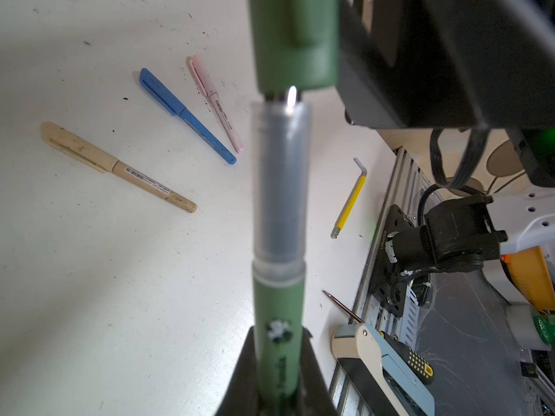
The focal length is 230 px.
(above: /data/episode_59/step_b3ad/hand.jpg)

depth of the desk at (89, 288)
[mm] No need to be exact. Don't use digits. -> one hundred eighty-three millimetres
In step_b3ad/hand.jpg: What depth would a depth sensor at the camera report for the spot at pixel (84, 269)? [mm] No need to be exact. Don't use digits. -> one hundred eighty-five millimetres
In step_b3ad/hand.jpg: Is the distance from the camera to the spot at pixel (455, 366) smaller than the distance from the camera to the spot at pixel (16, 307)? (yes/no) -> no
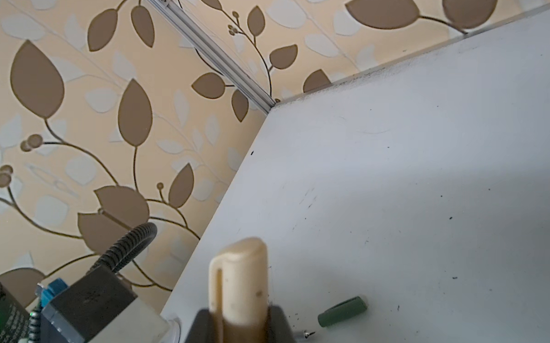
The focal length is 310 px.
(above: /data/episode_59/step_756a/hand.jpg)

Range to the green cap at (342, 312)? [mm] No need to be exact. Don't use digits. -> three hundred fifty-four millimetres
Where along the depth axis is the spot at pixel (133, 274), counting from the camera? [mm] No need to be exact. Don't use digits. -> seven hundred five millimetres
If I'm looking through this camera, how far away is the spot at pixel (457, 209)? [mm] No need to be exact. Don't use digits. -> three hundred forty-one millimetres
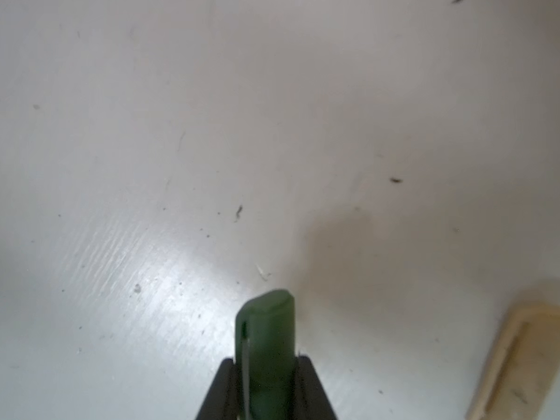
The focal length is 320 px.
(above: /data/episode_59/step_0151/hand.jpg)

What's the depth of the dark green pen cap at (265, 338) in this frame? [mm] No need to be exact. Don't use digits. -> eighty millimetres
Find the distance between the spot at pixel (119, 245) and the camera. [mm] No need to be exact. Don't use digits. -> one hundred twenty millimetres
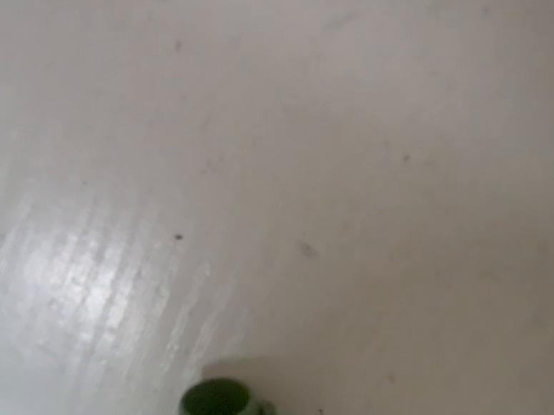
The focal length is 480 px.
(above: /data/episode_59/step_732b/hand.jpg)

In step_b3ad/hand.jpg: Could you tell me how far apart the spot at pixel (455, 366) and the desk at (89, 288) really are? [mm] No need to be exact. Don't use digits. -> five hundred forty-five millimetres
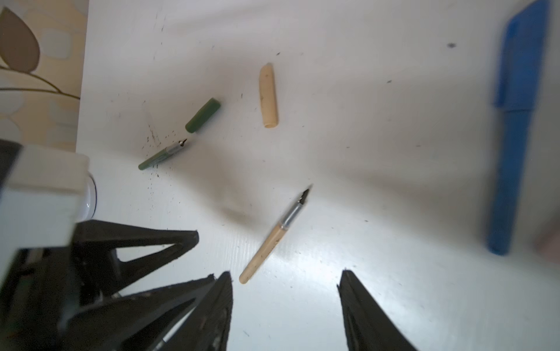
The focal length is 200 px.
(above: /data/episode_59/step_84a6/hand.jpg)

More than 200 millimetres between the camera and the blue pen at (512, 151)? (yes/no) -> no
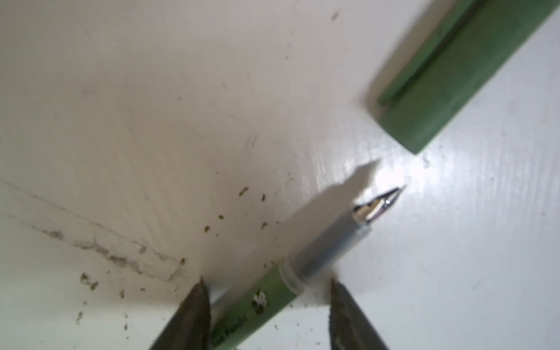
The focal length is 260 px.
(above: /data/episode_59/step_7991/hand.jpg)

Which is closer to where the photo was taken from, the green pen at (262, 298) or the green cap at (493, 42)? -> the green cap
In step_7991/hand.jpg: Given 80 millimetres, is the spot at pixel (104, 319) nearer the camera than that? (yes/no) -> no
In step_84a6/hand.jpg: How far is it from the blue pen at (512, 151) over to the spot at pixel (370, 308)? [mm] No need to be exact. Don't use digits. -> one hundred twenty-eight millimetres
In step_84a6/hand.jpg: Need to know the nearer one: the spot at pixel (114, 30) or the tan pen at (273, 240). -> the tan pen at (273, 240)
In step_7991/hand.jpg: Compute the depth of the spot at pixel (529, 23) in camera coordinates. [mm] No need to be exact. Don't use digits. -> fifty-seven millimetres
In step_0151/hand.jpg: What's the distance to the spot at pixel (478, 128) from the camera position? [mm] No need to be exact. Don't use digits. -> one hundred ten millimetres
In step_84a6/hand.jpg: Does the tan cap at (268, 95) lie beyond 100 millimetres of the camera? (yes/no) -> yes
